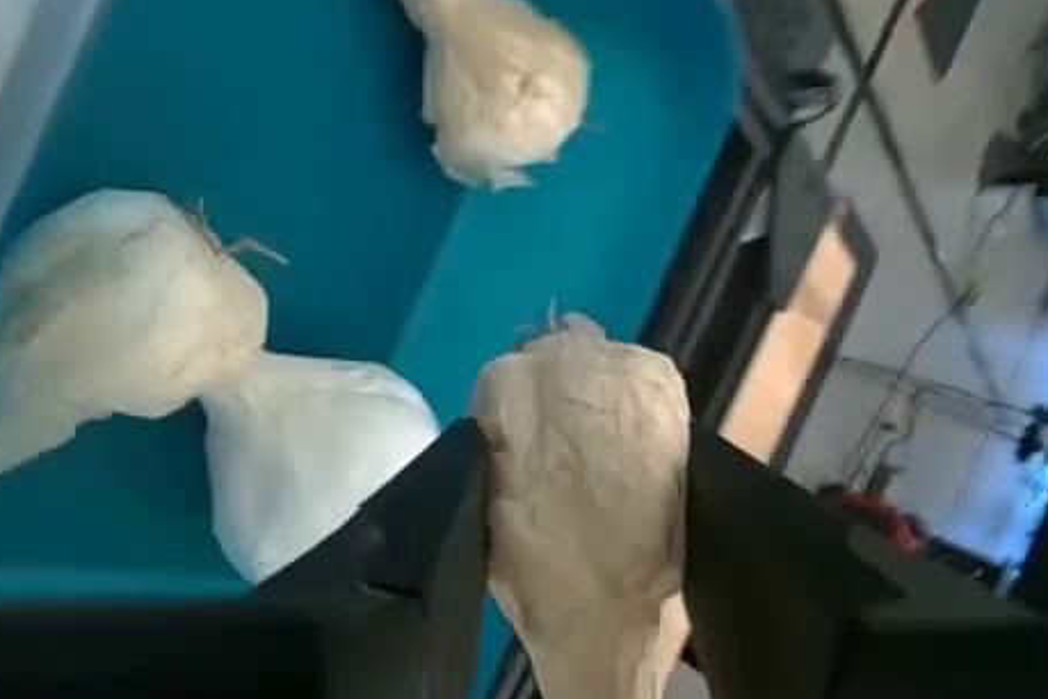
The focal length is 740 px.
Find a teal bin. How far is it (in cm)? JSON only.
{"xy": [243, 94], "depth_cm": 16.1}
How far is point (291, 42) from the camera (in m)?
0.17
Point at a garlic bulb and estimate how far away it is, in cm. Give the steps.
Pixel: (126, 314)
Endpoints: (28, 230), (119, 411)
Apparent size = √((119 − 28)² + (411 − 230)²) = 203 px
Actual size ≈ 3.5 cm
Depth = focal length × actual size / apparent size = 740 × 3.5 / 203 = 12.8 cm
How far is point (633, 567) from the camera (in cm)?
8.7
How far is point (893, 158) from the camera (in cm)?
241.9
